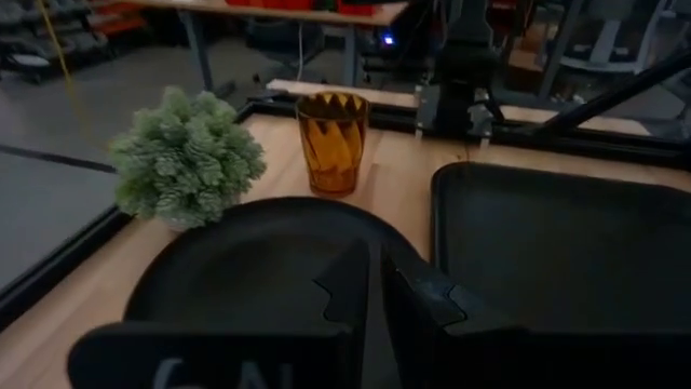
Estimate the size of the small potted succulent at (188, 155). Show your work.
Physical size ≈ 14.1 cm
Edges: (127, 213), (235, 112)
Size in pixels = √((235 − 127)² + (213 − 112)²) = 148 px
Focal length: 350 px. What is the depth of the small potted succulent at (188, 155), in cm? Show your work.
Depth = focal length × physical size / size in pixels = 350 × 14.1 / 148 = 33.3 cm
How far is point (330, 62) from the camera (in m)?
3.219
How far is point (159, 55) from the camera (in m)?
3.934
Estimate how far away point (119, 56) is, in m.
3.831
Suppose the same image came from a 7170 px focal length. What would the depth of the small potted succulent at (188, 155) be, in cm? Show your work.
Depth = focal length × physical size / size in pixels = 7170 × 14.1 / 148 = 683.1 cm
